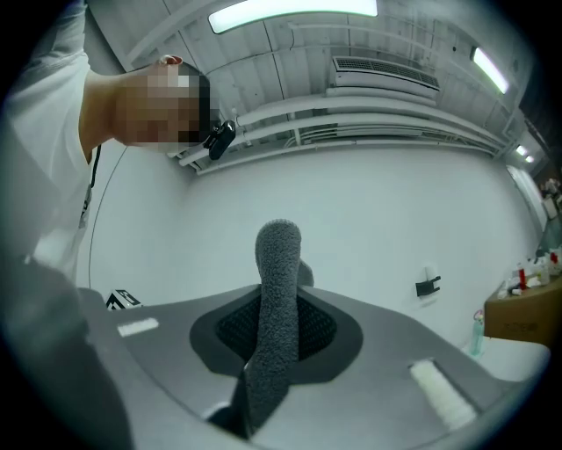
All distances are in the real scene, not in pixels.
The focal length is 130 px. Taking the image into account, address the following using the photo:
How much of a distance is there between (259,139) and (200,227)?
1.297 m

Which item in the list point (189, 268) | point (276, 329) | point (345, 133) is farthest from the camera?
point (345, 133)

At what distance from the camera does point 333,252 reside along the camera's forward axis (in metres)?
0.860

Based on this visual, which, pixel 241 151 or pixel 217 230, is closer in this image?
pixel 217 230

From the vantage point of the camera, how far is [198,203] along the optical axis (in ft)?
4.516

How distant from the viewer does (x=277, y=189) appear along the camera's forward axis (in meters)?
1.200

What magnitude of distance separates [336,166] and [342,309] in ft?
4.412

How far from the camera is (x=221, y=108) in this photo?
3.840 ft

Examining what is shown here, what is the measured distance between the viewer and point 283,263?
0.301 feet

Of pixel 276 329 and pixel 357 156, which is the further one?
pixel 357 156

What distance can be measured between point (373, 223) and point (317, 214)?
0.433m

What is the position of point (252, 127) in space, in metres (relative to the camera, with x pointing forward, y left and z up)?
(1.186, 0.298, 0.961)

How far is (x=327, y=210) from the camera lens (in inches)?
39.55

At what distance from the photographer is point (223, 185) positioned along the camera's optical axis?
1.399 m

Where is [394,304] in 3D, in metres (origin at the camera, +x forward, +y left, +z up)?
(0.609, -0.725, -0.534)

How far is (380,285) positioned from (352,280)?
19.6cm

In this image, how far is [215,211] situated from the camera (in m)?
1.258

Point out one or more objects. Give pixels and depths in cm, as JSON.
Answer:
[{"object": "grey cloth", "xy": [277, 264], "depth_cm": 9.1}]
